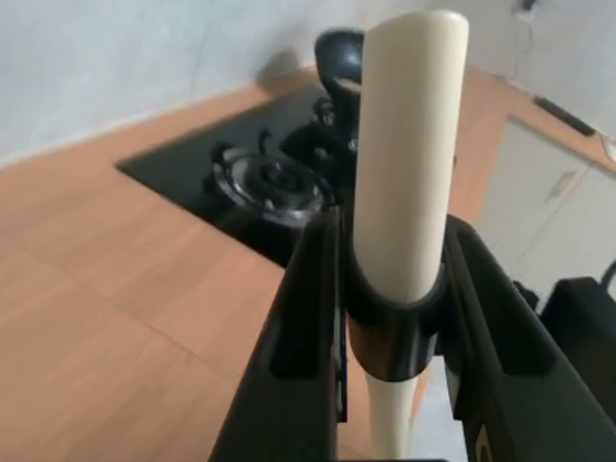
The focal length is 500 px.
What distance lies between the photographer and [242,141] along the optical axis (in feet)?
2.879

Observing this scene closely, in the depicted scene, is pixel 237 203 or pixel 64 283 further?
pixel 237 203

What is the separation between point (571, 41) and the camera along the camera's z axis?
173.7cm

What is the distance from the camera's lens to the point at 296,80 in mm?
1233

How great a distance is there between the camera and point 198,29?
843 mm

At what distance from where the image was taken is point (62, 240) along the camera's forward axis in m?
0.547

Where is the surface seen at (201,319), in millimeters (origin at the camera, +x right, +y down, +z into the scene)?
(-110, 92, 523)

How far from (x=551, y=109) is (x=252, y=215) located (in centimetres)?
157.3

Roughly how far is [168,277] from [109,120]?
32.3cm

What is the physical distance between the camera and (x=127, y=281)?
53.0 cm

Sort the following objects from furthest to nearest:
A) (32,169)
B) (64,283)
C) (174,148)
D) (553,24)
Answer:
(553,24) > (174,148) > (32,169) > (64,283)

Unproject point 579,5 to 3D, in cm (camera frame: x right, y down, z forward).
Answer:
(94.7, -79.1, 167.7)

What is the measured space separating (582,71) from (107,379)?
1.921 metres

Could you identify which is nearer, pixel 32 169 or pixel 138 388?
pixel 138 388

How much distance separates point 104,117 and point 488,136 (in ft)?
3.189

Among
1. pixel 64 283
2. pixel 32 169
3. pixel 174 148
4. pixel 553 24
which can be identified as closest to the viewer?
pixel 64 283

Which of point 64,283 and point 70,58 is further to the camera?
point 70,58

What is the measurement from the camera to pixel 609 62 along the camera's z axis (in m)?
1.719

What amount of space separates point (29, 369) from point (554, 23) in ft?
6.319

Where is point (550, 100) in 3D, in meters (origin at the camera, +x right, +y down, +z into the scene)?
(0.933, -0.505, 1.851)

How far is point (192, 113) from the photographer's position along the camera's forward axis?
2.966 feet

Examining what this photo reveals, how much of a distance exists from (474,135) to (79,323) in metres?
1.107

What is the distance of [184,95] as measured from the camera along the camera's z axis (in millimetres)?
913
